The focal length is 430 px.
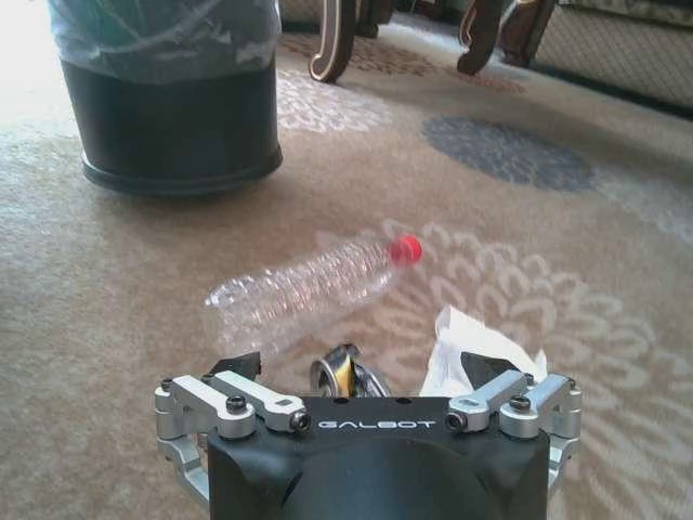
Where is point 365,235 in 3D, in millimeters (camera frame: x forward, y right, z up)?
(509, 29, 32)

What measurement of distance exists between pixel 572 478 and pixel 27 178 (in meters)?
0.605

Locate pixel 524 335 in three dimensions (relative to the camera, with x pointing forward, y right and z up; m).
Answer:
(0.411, 0.178, -0.071)

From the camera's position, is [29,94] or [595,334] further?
[29,94]

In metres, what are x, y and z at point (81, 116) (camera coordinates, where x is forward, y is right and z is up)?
(0.414, -0.256, 0.144)

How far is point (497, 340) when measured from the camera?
13.07 inches

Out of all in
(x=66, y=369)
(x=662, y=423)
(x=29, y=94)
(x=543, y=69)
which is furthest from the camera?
(x=543, y=69)

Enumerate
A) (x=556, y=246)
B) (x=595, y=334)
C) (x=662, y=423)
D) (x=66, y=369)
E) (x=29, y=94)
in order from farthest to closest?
(x=29, y=94), (x=556, y=246), (x=595, y=334), (x=662, y=423), (x=66, y=369)

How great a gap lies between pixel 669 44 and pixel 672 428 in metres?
1.657

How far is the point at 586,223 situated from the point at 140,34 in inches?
24.88

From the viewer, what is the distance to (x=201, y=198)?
511mm

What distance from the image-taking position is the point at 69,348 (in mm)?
307

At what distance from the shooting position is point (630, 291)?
50.9 centimetres

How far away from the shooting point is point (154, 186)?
0.428 m

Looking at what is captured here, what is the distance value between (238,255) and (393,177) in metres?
0.320

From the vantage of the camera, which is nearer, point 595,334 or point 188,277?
point 188,277

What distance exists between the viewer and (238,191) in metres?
0.542

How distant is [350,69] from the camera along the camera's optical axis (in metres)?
1.217

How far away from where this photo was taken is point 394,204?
1.921 ft

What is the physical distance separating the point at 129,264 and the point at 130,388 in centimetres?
14.3

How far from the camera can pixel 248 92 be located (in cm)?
42.5

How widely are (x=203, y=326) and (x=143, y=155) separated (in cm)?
19.2

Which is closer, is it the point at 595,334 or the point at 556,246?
the point at 595,334
